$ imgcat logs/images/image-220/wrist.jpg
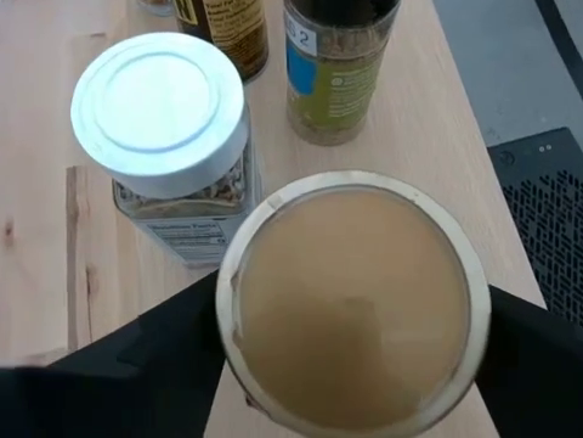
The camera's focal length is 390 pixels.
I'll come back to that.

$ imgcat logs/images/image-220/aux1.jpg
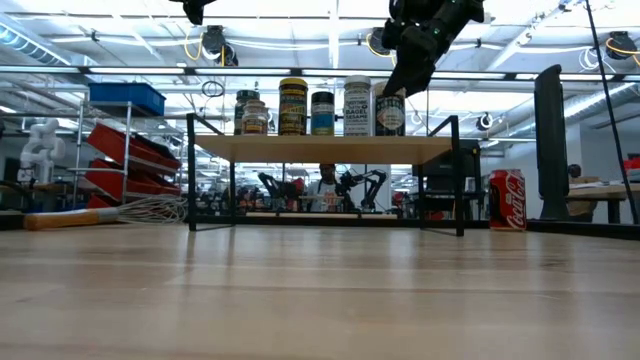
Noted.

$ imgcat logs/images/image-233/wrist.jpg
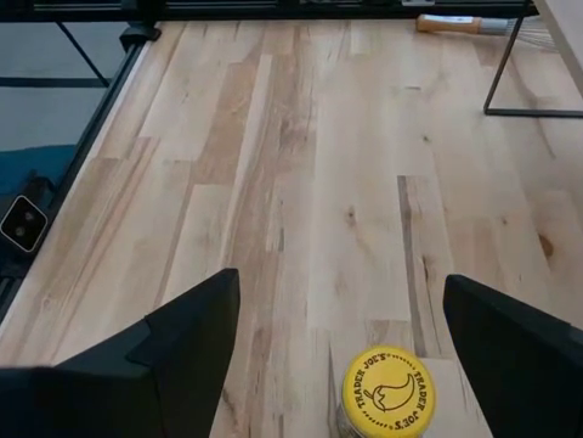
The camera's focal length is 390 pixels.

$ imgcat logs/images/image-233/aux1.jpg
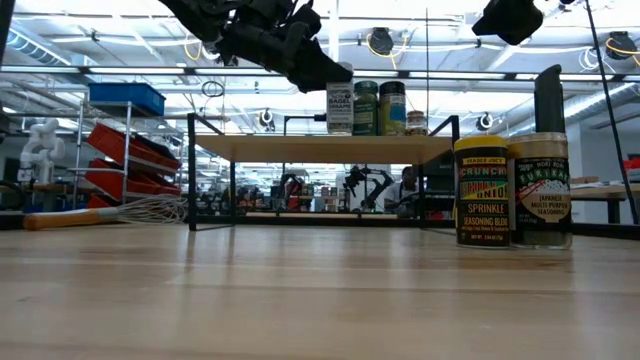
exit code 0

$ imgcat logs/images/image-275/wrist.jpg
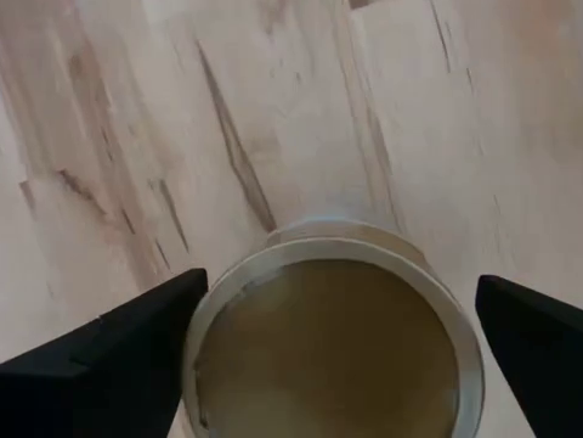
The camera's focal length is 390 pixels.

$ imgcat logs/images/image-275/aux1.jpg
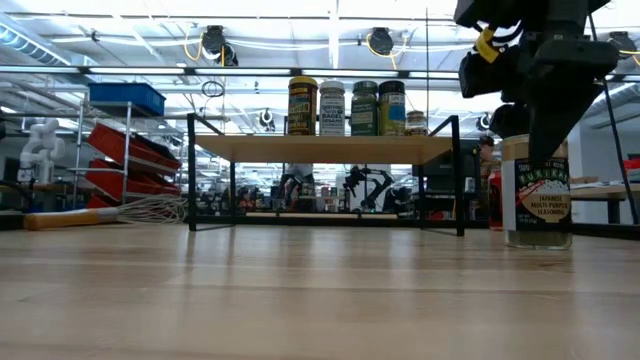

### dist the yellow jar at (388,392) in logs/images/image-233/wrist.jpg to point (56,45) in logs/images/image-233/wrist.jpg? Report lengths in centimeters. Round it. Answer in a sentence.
The distance of the yellow jar at (388,392) in logs/images/image-233/wrist.jpg from point (56,45) in logs/images/image-233/wrist.jpg is about 240 cm.

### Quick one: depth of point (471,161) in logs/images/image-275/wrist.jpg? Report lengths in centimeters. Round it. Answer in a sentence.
The depth of point (471,161) in logs/images/image-275/wrist.jpg is 17 cm.

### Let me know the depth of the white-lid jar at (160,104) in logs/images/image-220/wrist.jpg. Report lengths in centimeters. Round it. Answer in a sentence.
The distance between the lens and the white-lid jar at (160,104) in logs/images/image-220/wrist.jpg is 10 cm.

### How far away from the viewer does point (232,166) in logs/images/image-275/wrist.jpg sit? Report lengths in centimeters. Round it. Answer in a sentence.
The depth of point (232,166) in logs/images/image-275/wrist.jpg is 19 cm.

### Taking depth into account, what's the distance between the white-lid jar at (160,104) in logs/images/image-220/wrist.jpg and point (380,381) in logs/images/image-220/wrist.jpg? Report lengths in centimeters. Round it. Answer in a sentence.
The actual distance between the white-lid jar at (160,104) in logs/images/image-220/wrist.jpg and point (380,381) in logs/images/image-220/wrist.jpg is close to 8 cm.

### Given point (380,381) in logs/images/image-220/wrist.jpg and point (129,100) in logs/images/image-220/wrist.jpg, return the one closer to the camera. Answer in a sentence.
When point (380,381) in logs/images/image-220/wrist.jpg and point (129,100) in logs/images/image-220/wrist.jpg are compared by distance to the camera, the closer is point (380,381) in logs/images/image-220/wrist.jpg.

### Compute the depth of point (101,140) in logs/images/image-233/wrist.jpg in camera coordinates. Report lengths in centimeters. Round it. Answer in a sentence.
The camera depth at point (101,140) in logs/images/image-233/wrist.jpg is 49 cm.

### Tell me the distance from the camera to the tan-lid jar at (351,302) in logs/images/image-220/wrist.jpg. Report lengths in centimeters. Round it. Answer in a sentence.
The image puts the tan-lid jar at (351,302) in logs/images/image-220/wrist.jpg at a depth of 8 cm.

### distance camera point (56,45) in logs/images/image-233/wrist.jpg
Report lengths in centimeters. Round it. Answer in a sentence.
By my estimate, point (56,45) in logs/images/image-233/wrist.jpg is 202 cm from the camera.

